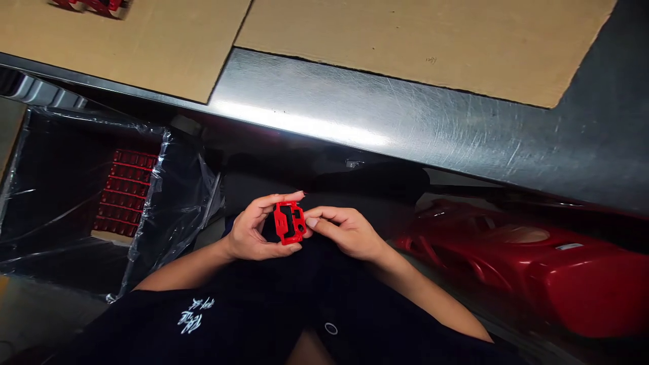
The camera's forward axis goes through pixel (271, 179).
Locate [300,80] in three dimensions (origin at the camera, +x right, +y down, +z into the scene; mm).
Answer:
(39, -176, 215)

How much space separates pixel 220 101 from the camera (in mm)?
226

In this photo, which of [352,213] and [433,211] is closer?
[352,213]

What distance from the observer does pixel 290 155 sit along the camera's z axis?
0.76m

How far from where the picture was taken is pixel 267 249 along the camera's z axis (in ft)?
0.63

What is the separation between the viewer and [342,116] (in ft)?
0.70

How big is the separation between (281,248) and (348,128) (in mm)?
218

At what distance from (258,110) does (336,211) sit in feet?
0.70

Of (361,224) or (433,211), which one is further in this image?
(433,211)

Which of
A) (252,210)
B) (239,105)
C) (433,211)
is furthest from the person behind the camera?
(433,211)

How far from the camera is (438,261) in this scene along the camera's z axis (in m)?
0.78

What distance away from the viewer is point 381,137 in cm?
21.1

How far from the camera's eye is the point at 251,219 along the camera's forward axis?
0.20m

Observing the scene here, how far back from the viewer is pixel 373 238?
19.7cm

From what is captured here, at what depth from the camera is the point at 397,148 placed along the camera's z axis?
21.0 centimetres

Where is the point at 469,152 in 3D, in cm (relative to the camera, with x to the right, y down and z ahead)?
(25.3, -4.5, 20.4)

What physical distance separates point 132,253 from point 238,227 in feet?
1.14

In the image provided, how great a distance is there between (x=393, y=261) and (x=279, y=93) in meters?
0.32

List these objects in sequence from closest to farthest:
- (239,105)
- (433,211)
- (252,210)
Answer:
(252,210) < (239,105) < (433,211)

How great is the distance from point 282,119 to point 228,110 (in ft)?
0.26

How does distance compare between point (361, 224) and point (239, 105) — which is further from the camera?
point (239, 105)

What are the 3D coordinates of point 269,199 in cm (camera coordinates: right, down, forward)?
(-0.2, 3.4, 19.5)

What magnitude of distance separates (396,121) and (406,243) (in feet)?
3.38
